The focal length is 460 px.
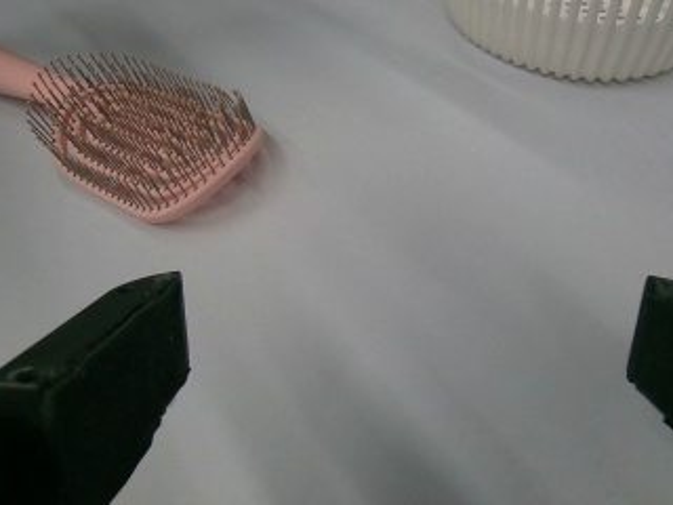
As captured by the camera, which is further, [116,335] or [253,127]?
[253,127]

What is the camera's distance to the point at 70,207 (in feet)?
0.743

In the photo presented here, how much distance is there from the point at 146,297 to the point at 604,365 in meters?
0.134

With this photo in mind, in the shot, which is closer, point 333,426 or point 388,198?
point 333,426

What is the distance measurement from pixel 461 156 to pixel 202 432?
0.151m

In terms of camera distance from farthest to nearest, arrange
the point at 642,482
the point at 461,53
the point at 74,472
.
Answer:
the point at 461,53 → the point at 642,482 → the point at 74,472

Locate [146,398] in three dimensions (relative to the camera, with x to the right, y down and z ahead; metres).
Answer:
(-0.032, 0.025, 0.078)

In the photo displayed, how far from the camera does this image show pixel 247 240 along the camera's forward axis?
19.5 centimetres

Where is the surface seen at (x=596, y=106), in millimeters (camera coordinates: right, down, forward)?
(122, -69, 207)

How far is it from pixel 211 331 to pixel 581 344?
0.129 meters

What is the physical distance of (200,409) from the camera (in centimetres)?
15.5

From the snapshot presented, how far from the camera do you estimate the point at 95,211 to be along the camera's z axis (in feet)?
0.727

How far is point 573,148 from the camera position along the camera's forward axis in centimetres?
19.4

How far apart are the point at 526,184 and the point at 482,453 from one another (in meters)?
0.110

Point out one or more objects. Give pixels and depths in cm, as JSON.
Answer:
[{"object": "hairbrush", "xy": [135, 131], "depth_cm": 23.2}]

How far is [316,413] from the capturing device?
5.79 inches

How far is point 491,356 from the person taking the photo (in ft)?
0.483

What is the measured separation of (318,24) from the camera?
0.955 ft
